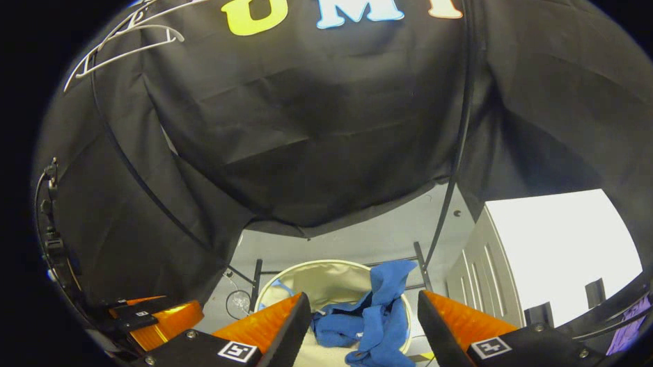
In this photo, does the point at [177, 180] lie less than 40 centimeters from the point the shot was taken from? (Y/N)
N.
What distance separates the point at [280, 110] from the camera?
Approximately 94.7 centimeters.
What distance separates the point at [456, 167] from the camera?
Approximately 50.8 centimeters.
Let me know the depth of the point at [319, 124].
Approximately 98.9 centimeters.
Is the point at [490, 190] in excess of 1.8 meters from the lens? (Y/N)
N.
